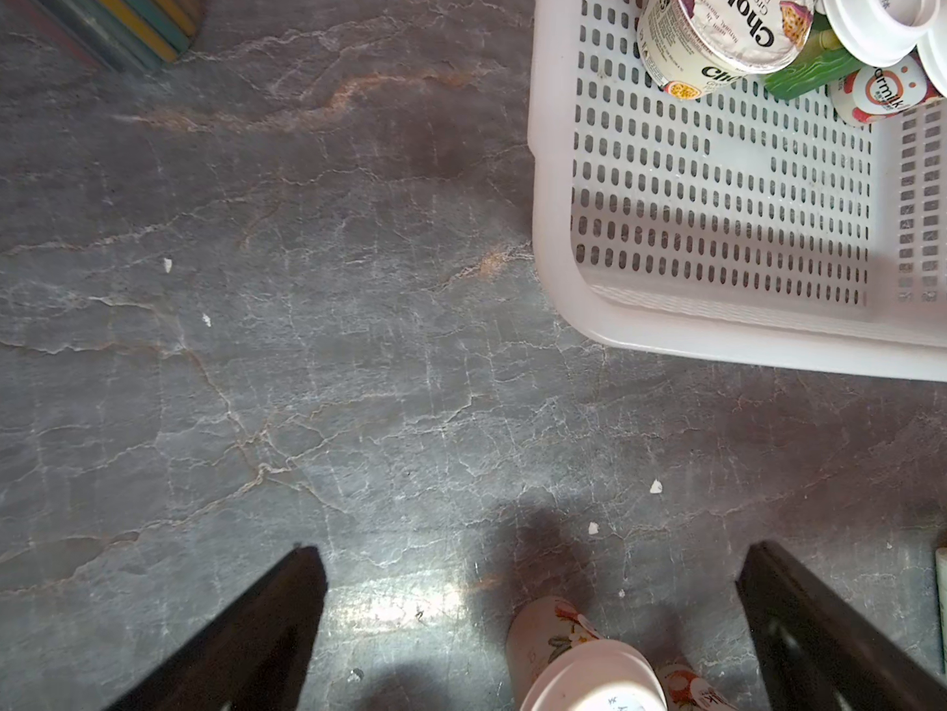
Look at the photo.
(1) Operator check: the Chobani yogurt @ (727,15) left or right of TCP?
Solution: Right
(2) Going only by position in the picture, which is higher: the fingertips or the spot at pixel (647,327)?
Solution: The spot at pixel (647,327)
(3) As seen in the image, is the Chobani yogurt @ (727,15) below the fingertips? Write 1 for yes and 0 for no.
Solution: 0
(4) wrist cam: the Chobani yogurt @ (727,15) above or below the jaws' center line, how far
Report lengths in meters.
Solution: 0.117 m up
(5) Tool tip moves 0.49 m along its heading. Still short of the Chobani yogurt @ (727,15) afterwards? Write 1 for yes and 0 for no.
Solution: 0
